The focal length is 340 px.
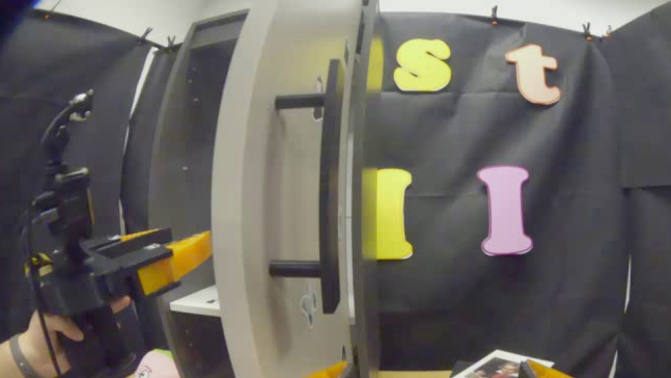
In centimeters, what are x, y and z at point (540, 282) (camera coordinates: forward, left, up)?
(69.1, -50.9, -26.2)

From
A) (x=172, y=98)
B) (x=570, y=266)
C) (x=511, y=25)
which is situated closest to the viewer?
(x=172, y=98)

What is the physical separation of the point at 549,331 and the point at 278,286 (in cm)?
84.0

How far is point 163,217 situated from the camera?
0.507 metres

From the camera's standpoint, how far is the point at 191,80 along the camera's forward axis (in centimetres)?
55.2

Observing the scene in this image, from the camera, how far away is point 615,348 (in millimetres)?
586

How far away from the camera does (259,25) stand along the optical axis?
0.440 ft

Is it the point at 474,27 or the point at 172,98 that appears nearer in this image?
the point at 172,98

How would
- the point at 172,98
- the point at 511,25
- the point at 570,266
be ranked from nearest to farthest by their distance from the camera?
the point at 172,98 < the point at 570,266 < the point at 511,25

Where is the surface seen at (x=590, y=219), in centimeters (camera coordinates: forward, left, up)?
(67.7, -65.1, -6.9)

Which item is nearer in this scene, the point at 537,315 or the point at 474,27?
the point at 537,315

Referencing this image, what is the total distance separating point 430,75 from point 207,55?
585mm

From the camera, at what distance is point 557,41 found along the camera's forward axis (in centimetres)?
78.5

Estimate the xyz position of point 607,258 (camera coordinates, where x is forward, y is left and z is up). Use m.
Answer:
(0.643, -0.702, -0.186)

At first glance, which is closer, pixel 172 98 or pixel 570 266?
pixel 172 98

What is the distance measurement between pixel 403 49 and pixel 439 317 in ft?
2.757

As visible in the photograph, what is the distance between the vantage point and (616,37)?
675 millimetres

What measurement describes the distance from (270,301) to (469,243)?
27.91 inches

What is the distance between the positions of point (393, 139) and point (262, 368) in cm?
77.8

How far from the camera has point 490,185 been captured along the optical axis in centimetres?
76.2

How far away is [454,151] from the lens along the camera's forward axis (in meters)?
0.806

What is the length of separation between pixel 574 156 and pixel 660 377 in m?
0.735

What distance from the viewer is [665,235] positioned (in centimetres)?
50.4
